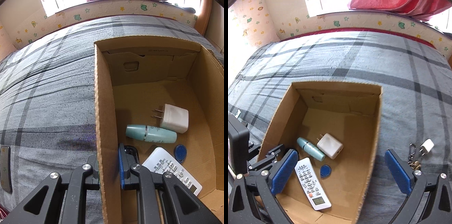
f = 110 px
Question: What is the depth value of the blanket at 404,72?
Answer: 365 millimeters

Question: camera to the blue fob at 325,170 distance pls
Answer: 223 millimeters

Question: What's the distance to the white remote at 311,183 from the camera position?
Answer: 196 millimeters

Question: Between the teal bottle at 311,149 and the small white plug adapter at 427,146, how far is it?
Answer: 299 millimeters

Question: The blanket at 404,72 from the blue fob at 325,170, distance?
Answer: 456 millimeters

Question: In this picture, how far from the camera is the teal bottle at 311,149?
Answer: 239 millimeters

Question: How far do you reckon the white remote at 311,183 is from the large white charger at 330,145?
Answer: 103 millimeters

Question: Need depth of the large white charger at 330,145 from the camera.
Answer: 231 millimeters

